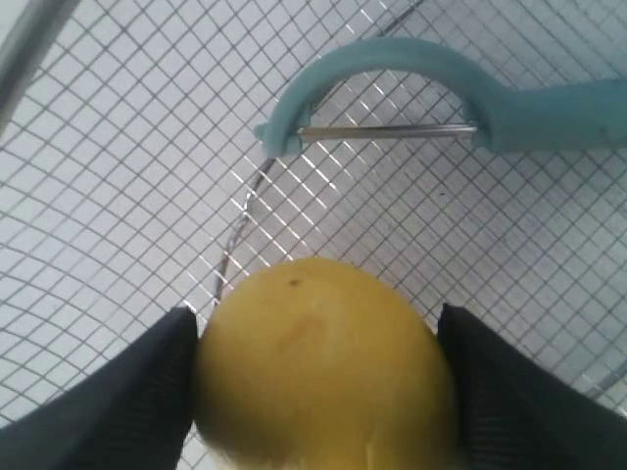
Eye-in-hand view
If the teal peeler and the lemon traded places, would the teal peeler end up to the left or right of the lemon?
left

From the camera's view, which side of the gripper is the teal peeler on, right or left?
right

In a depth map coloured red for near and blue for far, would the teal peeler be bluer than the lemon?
yes

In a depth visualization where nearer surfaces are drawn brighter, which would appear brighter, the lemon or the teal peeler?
the lemon

